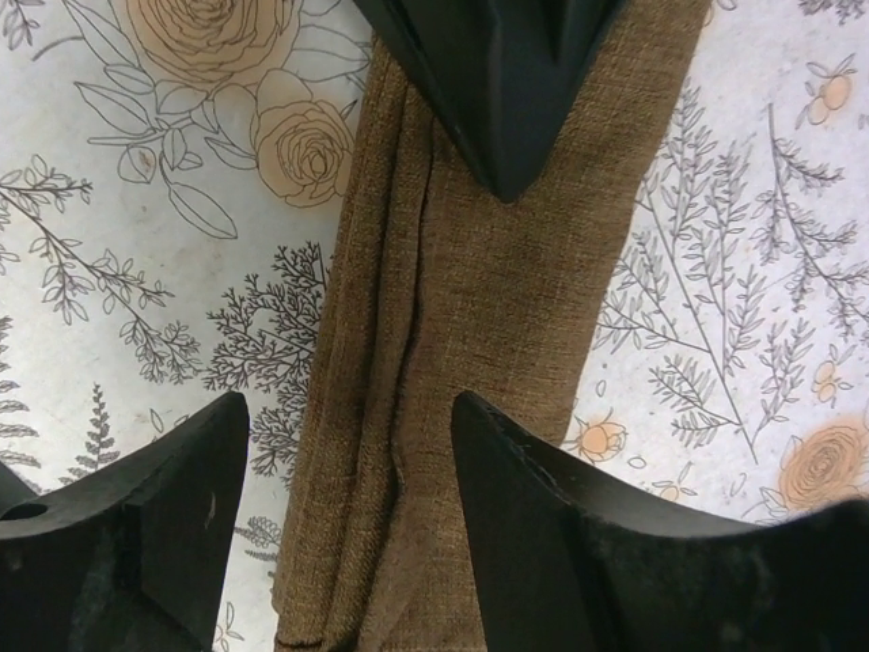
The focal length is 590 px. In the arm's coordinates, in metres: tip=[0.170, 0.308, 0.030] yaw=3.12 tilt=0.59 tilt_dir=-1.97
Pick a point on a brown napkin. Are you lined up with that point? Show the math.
Brown napkin: at (467, 277)
Going straight down, the gripper lands at: (336, 382)
Gap right in the image ≈ 0.035 m
Gap up in the image ≈ 0.029 m
Image right, in the arm's axes = (cos(yaw), sin(yaw)) = (cos(3.12), sin(3.12)) = (-1.000, 0.022)
Image up, in the arm's axes = (-sin(yaw), cos(yaw)) = (-0.022, -1.000)
Move = gap right · image right + gap up · image up = 0.035 · (-1.000, 0.022) + 0.029 · (-0.022, -1.000) = (-0.036, -0.028) m
New position = tip + move = (0.170, 0.308) + (-0.036, -0.028) = (0.134, 0.280) m
Distance to move = √((-0.036)² + (-0.028)²) = 0.046 m
Lined up (within 0.02 m)? 0.046 ≥ 0.02, so no
